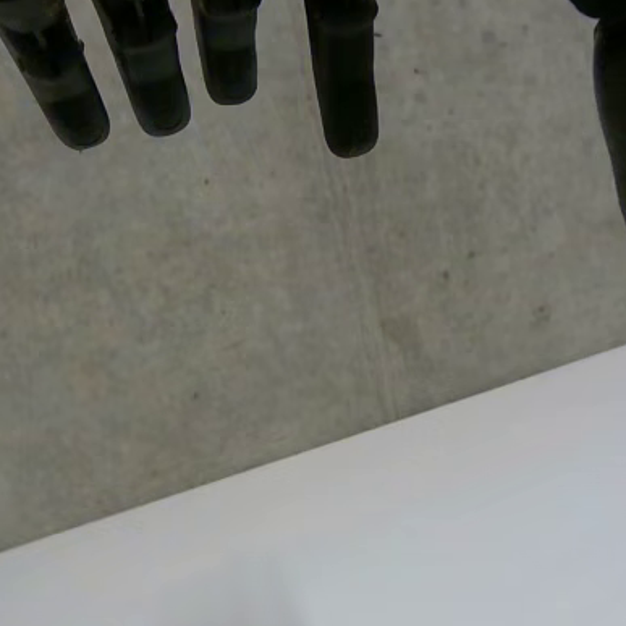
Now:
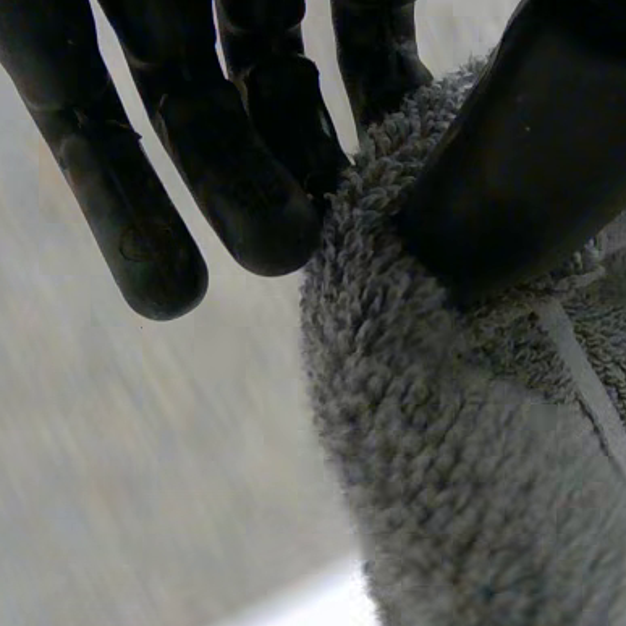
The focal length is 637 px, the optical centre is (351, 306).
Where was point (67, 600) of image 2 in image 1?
[37, 423]
